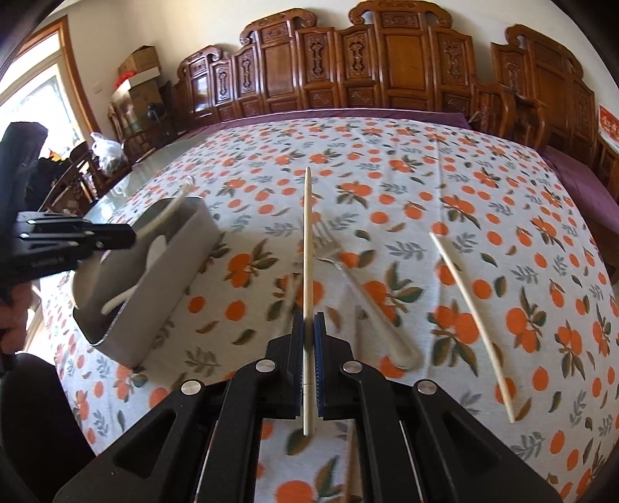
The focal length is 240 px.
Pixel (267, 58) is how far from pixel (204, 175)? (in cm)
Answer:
117.5
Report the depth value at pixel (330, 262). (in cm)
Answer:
22.6
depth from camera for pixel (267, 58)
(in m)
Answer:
1.022
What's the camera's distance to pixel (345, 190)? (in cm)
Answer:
30.3
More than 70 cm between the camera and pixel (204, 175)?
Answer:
No
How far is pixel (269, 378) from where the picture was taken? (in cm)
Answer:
7.4
